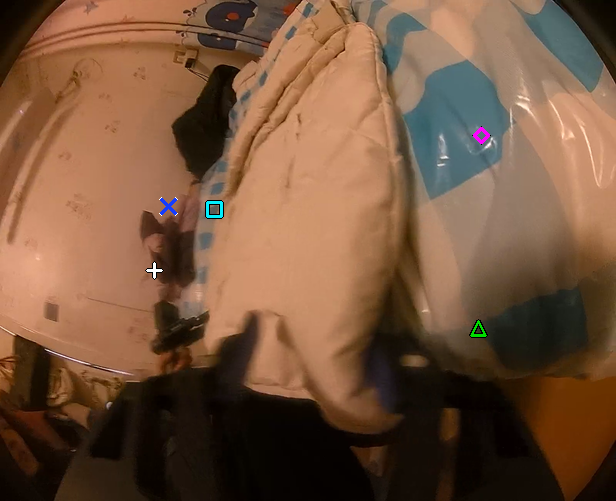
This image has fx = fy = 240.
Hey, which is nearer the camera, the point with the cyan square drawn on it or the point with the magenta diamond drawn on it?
point with the magenta diamond drawn on it
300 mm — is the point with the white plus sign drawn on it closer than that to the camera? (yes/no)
No.
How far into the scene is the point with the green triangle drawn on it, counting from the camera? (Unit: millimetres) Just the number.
78
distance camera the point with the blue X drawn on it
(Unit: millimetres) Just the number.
995
